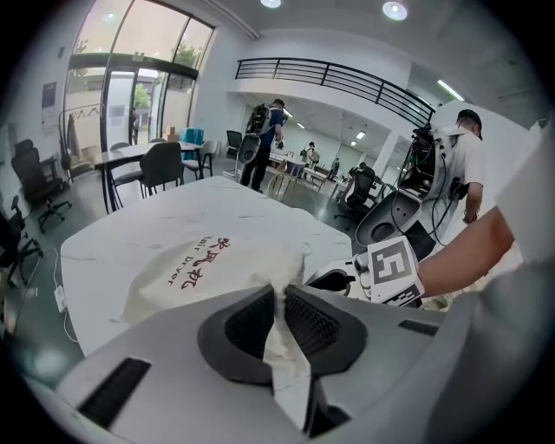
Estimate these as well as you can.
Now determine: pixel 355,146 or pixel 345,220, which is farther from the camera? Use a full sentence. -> Of the two, pixel 355,146 and pixel 345,220, the farther is pixel 355,146.
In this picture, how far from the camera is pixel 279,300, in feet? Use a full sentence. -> The depth of pixel 279,300 is 0.3 feet.
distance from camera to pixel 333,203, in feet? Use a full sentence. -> From where the picture was taken, pixel 333,203 is about 11.0 feet away.
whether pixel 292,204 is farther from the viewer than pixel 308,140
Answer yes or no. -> no
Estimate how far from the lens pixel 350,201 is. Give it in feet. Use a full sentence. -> Pixel 350,201 appears at a camera distance of 7.5 feet.
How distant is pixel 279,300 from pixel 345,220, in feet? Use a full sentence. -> A string stretched from pixel 345,220 to pixel 279,300 would measure 9.6 feet.
